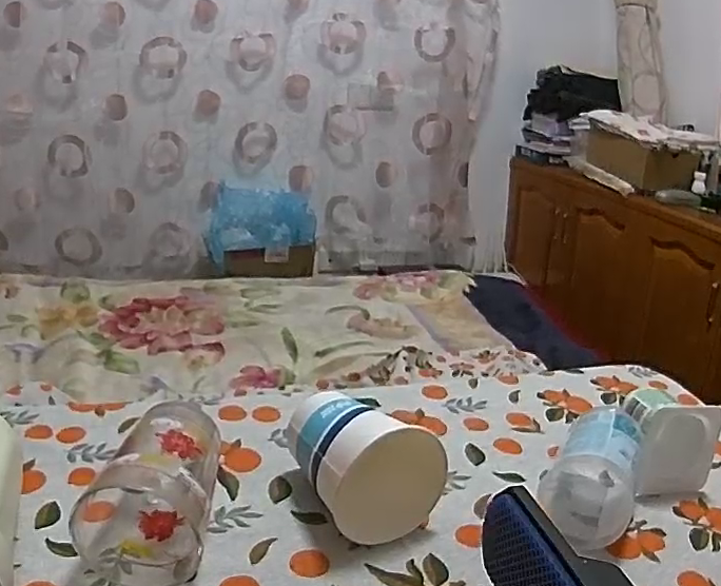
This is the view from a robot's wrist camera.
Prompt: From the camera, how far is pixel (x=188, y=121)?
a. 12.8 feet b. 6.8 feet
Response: b

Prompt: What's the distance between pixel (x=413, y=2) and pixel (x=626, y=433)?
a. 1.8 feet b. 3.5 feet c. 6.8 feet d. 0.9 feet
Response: c

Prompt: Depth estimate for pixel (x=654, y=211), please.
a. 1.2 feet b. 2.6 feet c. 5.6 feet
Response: c

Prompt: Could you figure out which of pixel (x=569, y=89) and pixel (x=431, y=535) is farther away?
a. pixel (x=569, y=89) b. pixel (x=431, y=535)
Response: a

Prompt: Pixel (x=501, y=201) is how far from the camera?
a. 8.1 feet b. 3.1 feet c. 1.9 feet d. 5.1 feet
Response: a

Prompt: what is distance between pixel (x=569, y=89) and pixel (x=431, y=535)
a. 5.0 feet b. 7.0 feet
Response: b

